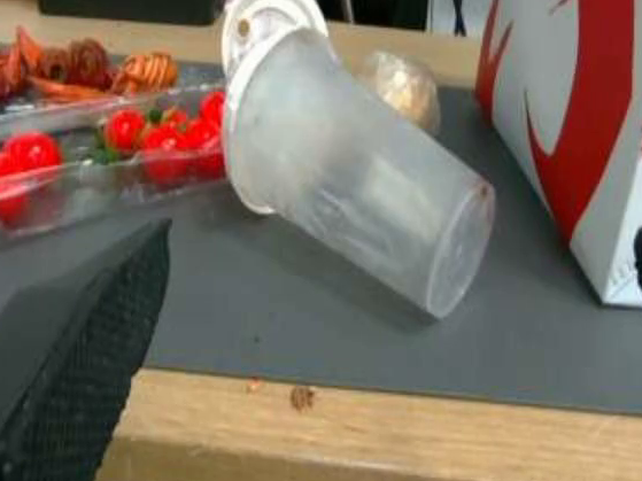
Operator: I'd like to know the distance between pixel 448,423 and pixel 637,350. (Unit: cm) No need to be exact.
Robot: Roughly 11 cm.
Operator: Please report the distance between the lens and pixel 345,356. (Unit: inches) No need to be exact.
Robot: It's about 10 in away.
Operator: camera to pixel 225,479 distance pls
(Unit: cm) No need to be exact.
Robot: It's about 23 cm away.
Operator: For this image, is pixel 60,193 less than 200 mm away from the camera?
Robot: no
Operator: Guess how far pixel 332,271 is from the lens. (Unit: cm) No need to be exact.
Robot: 32 cm or so.
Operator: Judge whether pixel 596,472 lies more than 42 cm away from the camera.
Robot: no
